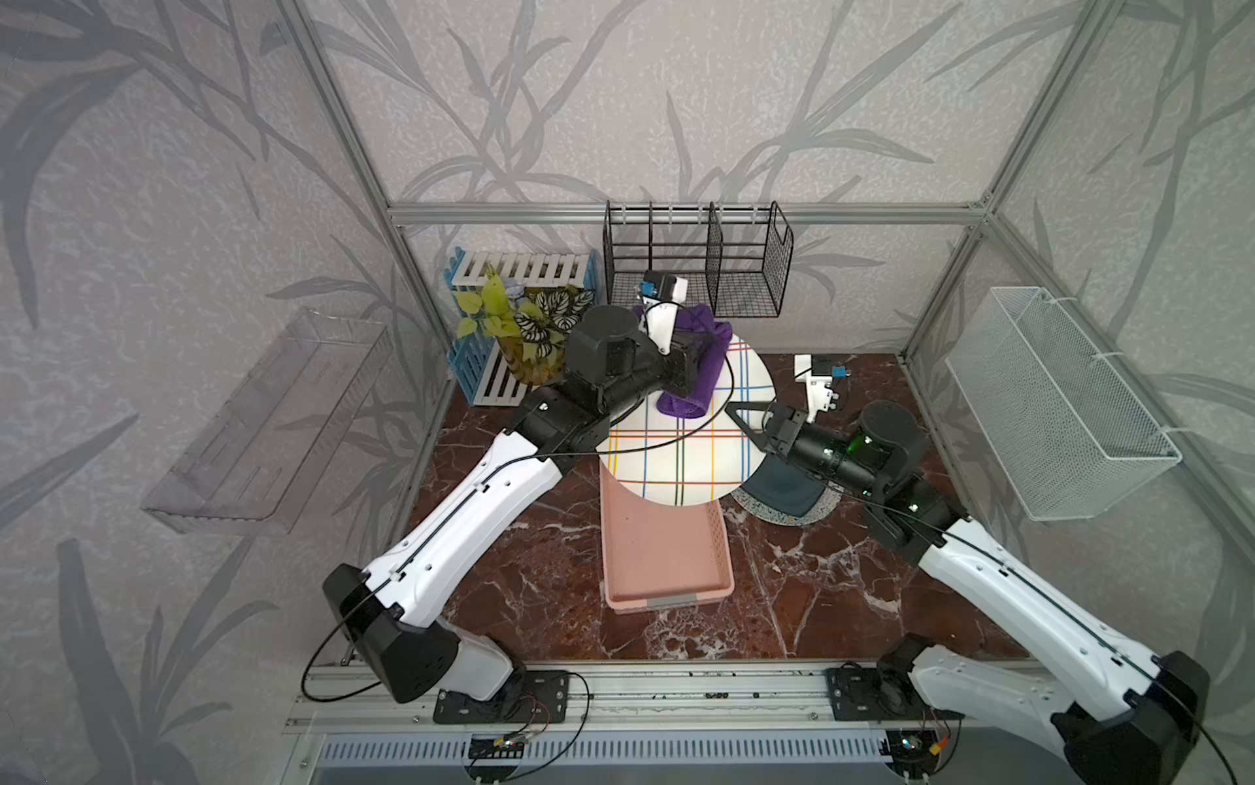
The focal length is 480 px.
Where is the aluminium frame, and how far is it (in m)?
(693, 212), 0.938 m
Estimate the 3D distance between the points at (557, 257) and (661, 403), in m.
0.543
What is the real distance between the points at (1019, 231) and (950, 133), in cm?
22.7
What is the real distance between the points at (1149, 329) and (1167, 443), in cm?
16.7
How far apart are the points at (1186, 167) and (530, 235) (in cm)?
103.4
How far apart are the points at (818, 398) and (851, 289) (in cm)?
64.0
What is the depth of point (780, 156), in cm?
90.4
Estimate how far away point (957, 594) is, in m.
0.503
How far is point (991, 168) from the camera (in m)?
0.912
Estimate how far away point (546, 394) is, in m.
0.503
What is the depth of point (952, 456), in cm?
109.4
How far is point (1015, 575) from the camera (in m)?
0.462
